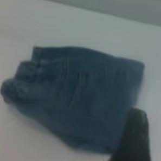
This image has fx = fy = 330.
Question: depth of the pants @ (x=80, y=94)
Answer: It's 651 millimetres away.

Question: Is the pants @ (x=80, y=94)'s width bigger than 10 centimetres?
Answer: Yep

